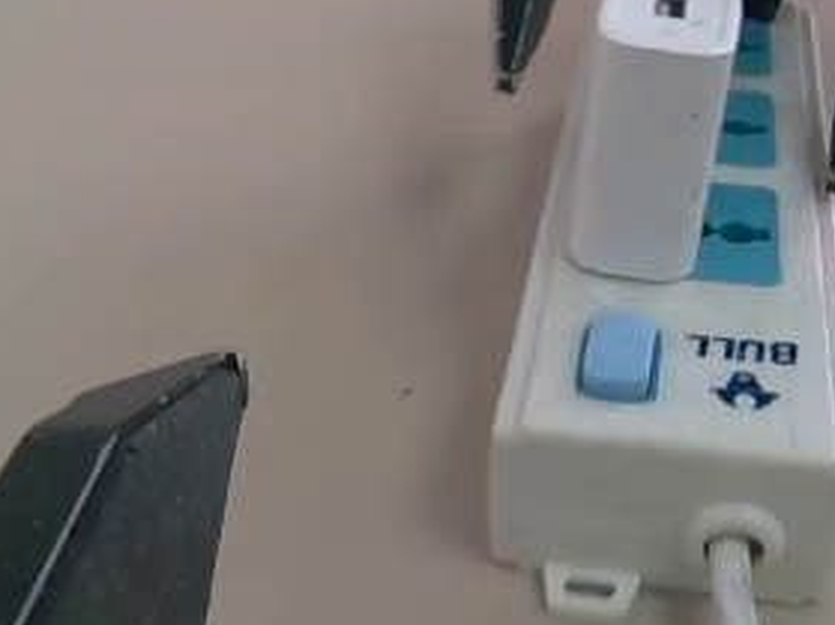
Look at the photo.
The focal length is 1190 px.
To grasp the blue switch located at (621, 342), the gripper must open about 1.2cm.
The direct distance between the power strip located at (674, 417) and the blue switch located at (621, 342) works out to 1.5cm.
